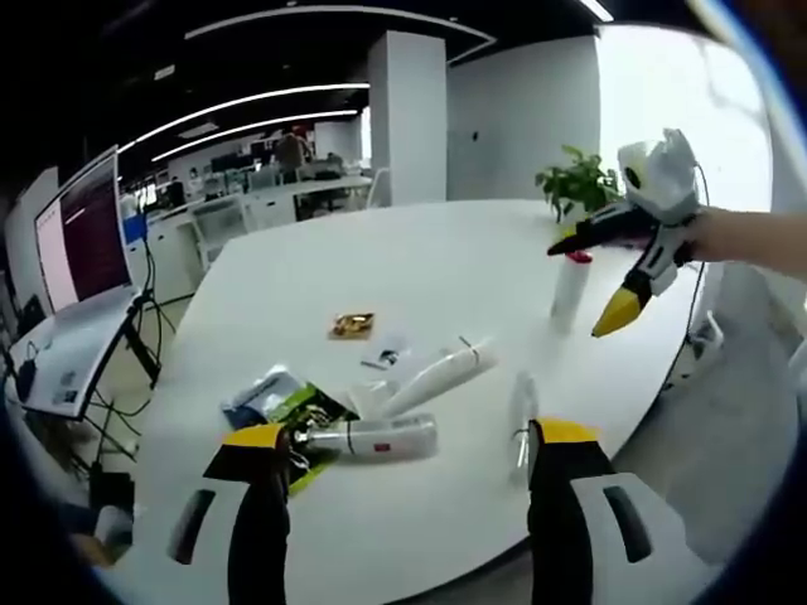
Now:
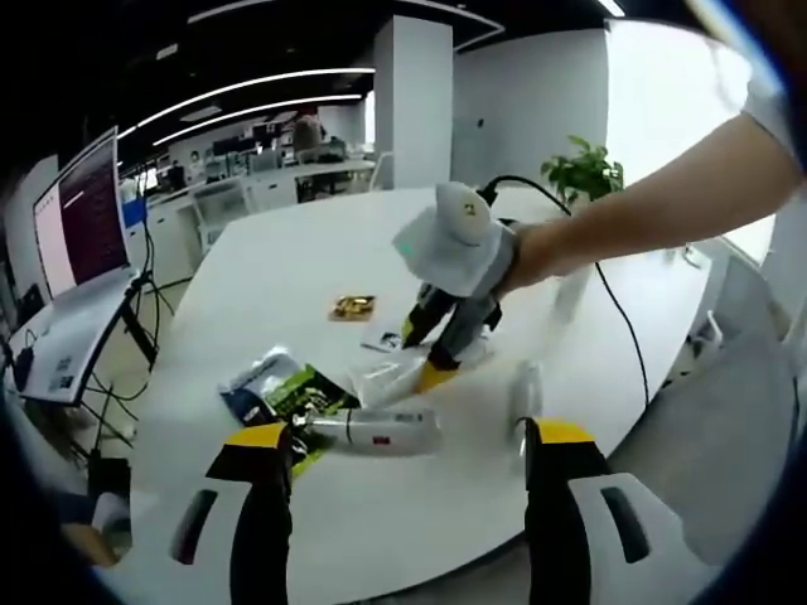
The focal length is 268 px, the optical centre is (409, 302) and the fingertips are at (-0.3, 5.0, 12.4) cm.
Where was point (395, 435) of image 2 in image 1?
[396, 441]
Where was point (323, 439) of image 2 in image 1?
[325, 453]
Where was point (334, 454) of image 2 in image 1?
[336, 466]
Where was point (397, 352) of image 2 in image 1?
[396, 368]
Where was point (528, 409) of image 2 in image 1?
[525, 419]
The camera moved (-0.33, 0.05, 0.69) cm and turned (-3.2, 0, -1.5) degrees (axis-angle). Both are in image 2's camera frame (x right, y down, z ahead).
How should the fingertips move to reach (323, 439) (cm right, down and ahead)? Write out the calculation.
Match in image 1: (325, 453)
Lens distortion: too large to triangulate
Depth by eye ≈ 23.1 cm
Right of the camera ≈ -8.5 cm
Down from the camera ≈ 13.5 cm
Offset = (right, down, depth) − fingertips = (-8.5, 13.5, 23.1) − (-0.3, 5.0, 12.4) = (-8.2, 8.5, 10.7) cm
Between the fingers? no
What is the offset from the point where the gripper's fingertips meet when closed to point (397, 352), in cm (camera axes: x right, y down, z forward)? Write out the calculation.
Match in image 1: (396, 368)
Lens distortion: small
With the camera's turn undone = (396, 368) rotated by (3.2, 0, 1.5) degrees = (395, 352)
Parallax in x = 395 − 397 = -2 px, too small to triangulate
Depth by eye ≈ 32.6 cm
Right of the camera = (x − centre x) × depth / focal length = (397 − 409) × 32.6 / 268 = -1.5 cm
Down from the camera = (y − centre y) × depth / focal length = (352 − 302) × 32.6 / 268 = 6.1 cm
Offset = (right, down, depth) − fingertips = (-1.5, 6.1, 32.6) − (-0.3, 5.0, 12.4) = (-1.2, 1.1, 20.2) cm
Between the fingers? no
